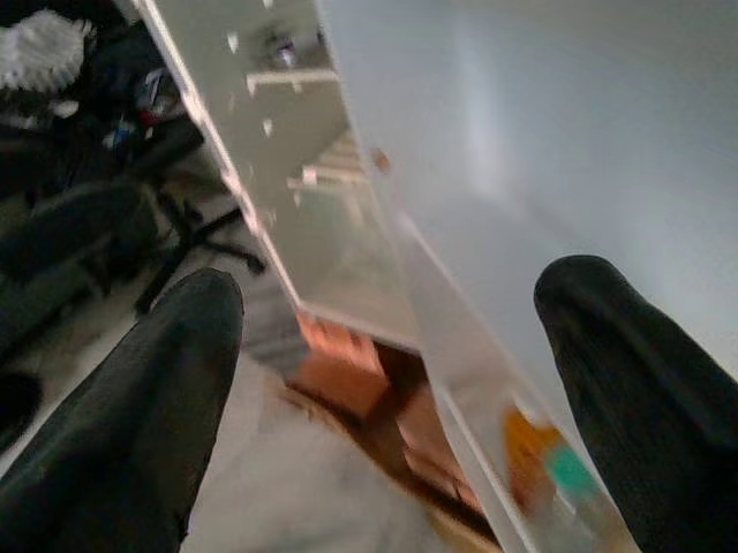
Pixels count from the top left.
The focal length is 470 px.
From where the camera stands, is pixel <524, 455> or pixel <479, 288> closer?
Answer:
Pixel <479, 288>
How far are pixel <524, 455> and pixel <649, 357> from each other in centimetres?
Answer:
Approximately 32.0 cm
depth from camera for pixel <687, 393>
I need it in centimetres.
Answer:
Approximately 6.0 cm
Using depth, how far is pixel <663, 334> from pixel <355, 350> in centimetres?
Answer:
Approximately 83.2 cm
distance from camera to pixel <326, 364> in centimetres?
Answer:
Approximately 96.1 cm
